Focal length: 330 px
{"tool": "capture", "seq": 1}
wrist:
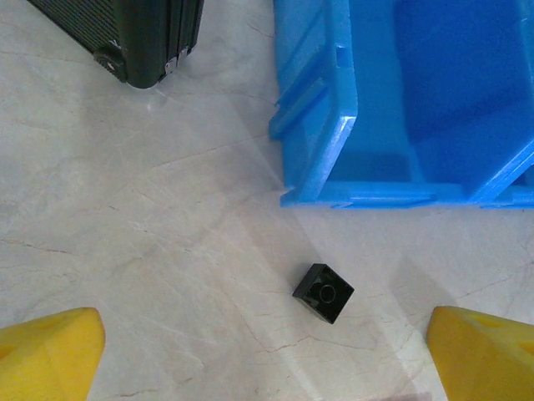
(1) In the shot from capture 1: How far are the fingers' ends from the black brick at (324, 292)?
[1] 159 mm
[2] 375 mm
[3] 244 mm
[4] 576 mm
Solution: 1
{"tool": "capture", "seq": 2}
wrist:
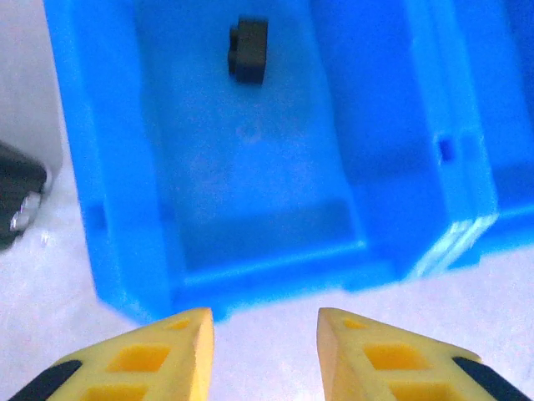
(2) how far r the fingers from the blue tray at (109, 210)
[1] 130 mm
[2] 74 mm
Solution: 2
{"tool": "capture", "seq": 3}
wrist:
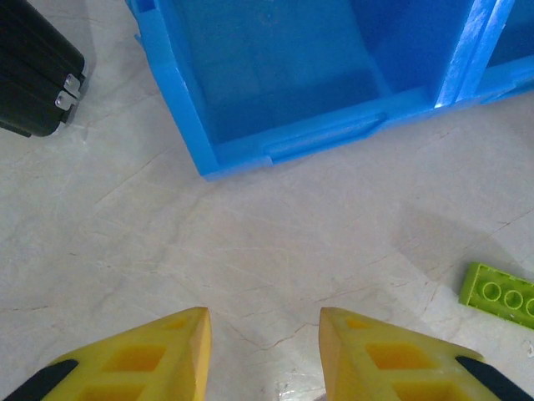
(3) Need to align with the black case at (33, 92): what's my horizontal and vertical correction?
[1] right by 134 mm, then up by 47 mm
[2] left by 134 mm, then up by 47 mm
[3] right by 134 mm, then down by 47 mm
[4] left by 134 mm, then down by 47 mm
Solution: 2
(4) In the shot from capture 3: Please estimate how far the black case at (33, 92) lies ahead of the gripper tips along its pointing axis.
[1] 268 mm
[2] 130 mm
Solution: 2
